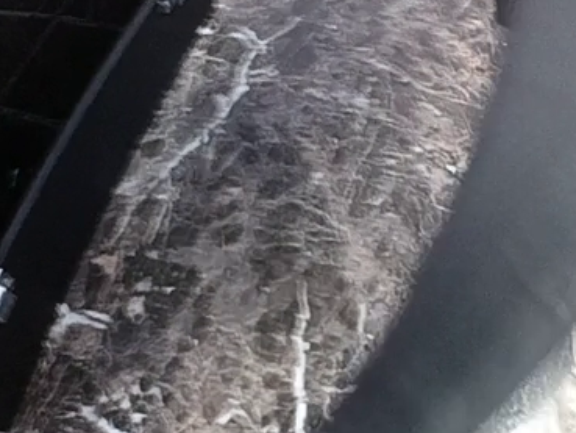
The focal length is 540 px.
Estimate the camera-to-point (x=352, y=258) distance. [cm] Close to 31.2 cm.
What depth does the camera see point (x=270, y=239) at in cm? About 31.8 cm from the camera.
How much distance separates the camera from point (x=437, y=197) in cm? Depth: 33.1 cm.
